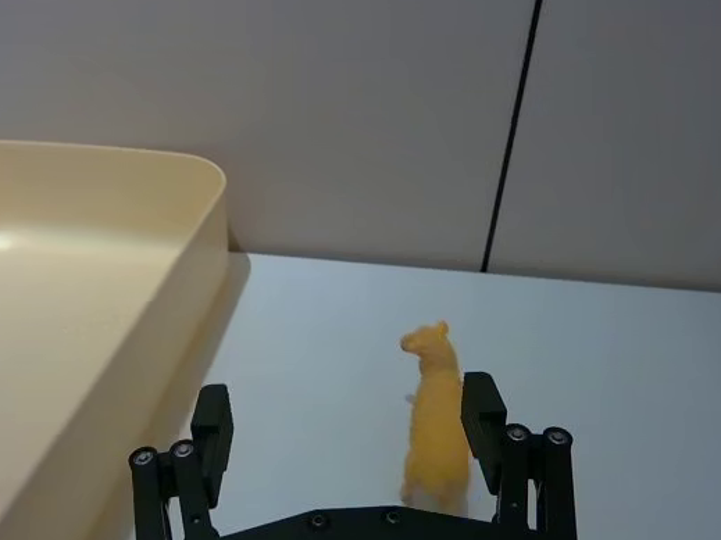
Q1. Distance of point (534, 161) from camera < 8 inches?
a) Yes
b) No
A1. b)

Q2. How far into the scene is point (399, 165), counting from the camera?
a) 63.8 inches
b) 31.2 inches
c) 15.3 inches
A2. c)

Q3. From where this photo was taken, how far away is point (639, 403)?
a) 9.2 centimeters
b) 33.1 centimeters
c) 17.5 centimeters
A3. b)

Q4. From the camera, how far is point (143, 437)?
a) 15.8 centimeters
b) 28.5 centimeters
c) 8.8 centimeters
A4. b)

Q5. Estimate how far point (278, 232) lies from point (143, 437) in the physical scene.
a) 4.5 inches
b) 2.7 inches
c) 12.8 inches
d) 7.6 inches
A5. d)

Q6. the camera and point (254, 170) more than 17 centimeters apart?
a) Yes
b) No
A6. a)

